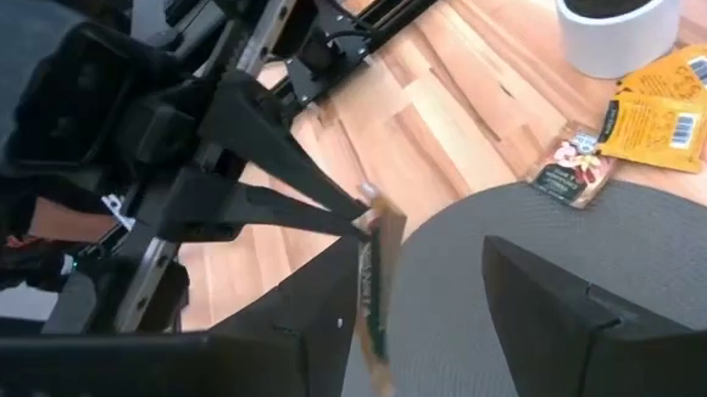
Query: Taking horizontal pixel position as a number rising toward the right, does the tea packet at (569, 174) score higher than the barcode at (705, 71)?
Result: no
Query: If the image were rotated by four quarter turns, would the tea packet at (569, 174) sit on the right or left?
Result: right
